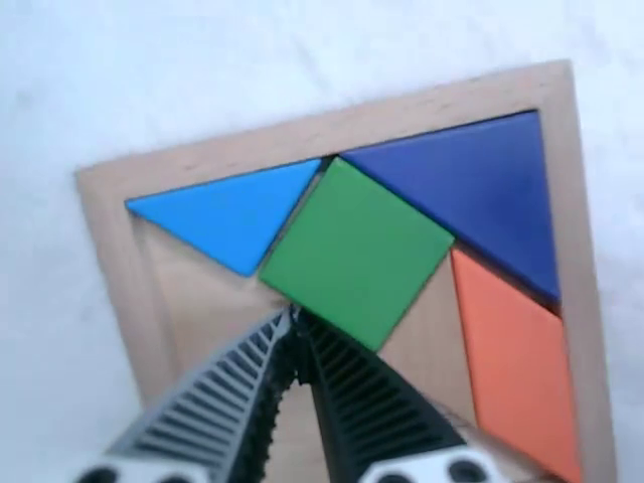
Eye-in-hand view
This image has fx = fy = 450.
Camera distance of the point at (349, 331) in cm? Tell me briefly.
Estimated at 12.0 centimeters.

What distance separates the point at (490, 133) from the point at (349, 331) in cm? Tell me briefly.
Close to 6.1 centimeters.

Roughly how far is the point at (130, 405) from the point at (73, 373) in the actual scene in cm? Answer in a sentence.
The distance is about 1.7 centimeters.

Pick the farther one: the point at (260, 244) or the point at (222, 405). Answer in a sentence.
The point at (260, 244) is more distant.

